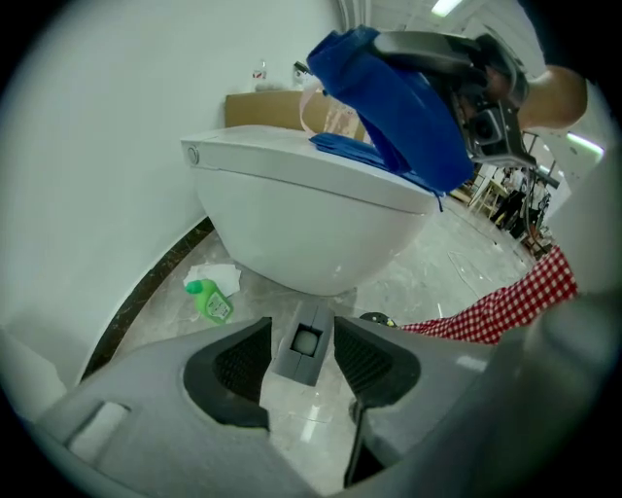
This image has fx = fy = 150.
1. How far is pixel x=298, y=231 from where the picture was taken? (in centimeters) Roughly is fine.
Looks like 33 centimeters.
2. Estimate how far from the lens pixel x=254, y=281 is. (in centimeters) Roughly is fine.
Roughly 58 centimeters from the viewpoint.
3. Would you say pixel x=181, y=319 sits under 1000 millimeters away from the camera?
yes
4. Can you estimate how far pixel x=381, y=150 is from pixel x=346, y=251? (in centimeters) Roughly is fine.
24 centimeters or so.
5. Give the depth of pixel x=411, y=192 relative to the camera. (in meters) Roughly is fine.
Around 0.20 meters.
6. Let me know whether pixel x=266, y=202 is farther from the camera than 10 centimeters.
yes
